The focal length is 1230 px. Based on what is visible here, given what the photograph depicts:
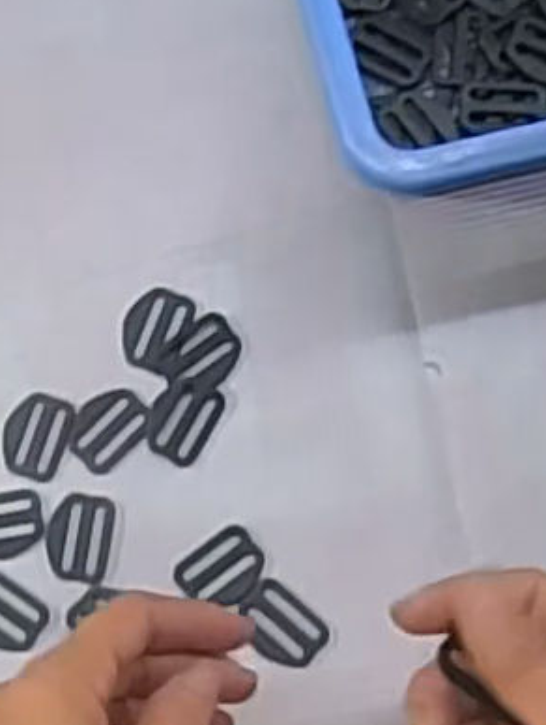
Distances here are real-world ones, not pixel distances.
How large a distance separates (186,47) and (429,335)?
0.492ft

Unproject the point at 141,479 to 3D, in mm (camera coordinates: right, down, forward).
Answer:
(-50, 44, 458)

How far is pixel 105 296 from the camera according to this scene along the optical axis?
47.1 centimetres

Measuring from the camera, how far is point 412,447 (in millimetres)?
467

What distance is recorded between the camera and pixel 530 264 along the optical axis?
47.5 centimetres

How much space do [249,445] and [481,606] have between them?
5.95 inches

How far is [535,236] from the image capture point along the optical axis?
475 millimetres

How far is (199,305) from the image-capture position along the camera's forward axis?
0.47 m

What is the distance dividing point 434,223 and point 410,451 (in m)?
0.09

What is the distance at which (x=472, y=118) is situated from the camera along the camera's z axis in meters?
0.48

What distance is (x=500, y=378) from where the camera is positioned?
0.47 meters

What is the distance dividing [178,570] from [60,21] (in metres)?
0.23

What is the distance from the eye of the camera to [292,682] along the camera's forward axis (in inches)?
17.66

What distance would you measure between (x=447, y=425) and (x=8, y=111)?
21.2cm

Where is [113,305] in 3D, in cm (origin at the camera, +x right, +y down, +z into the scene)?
(-6.2, -2.2, 47.0)

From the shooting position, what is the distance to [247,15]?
19.39 inches

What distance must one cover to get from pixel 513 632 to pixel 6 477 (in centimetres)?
21.0

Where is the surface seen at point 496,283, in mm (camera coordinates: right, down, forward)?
(83, -30, 474)
